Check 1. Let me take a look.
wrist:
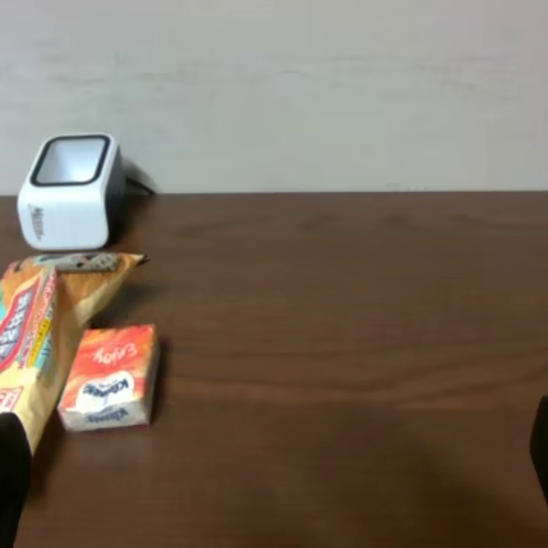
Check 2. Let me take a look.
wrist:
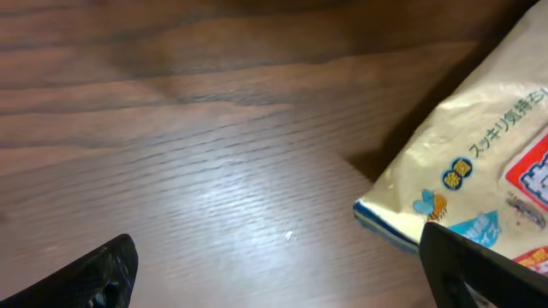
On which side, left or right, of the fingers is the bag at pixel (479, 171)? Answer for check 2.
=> The side of the gripper that the bag at pixel (479, 171) is on is the right.
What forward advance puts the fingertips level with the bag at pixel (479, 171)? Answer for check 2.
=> In the gripper's forward direction, the gap from the tips to the bag at pixel (479, 171) measures 6.3 cm.
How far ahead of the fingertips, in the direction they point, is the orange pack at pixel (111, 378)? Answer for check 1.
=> For the fingertips to be even with the orange pack at pixel (111, 378), the arm must advance 17.7 cm.
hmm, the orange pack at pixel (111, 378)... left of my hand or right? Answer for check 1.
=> Horizontally, the orange pack at pixel (111, 378) is offset from the gripper to the left.
